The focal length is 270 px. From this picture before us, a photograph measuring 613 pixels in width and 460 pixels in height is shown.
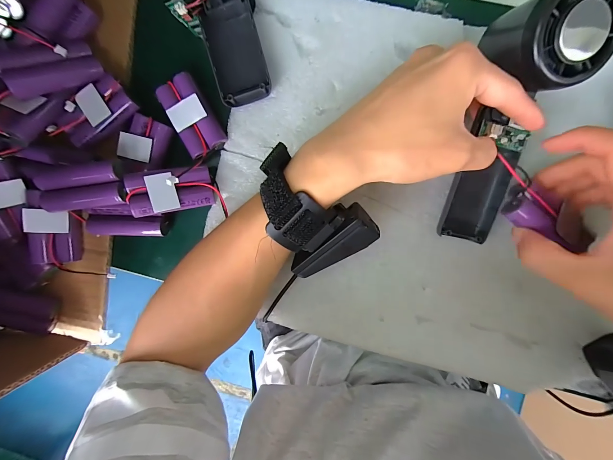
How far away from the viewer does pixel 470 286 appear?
23.4 centimetres

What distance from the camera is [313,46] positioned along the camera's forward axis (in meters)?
0.225

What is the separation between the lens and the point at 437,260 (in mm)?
236

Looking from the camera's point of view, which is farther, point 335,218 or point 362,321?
point 362,321

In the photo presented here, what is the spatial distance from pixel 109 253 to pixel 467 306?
33.5 centimetres

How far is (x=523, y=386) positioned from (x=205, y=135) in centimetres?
34.9

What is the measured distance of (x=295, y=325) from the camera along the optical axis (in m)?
0.253

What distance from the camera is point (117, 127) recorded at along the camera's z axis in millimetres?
240

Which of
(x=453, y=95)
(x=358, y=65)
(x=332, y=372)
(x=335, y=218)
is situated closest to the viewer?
(x=453, y=95)

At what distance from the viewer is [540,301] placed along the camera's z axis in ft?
0.740

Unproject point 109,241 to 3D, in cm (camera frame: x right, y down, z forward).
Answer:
(-19.0, 1.1, 26.4)

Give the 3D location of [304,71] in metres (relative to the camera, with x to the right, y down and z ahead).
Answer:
(-0.001, -0.131, 0.228)

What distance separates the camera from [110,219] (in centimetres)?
26.6

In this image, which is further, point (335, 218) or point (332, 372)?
point (332, 372)

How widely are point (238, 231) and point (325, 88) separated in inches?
5.59

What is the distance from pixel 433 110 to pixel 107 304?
32.7cm

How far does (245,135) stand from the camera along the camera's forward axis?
0.238m

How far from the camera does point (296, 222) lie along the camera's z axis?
0.164 meters

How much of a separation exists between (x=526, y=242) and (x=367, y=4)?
21.5 centimetres

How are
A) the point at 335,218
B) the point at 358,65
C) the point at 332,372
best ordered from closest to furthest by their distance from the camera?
1. the point at 335,218
2. the point at 358,65
3. the point at 332,372

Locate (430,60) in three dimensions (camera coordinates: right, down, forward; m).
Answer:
(0.068, -0.094, 0.151)

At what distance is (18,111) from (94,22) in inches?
3.89

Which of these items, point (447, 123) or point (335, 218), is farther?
point (335, 218)
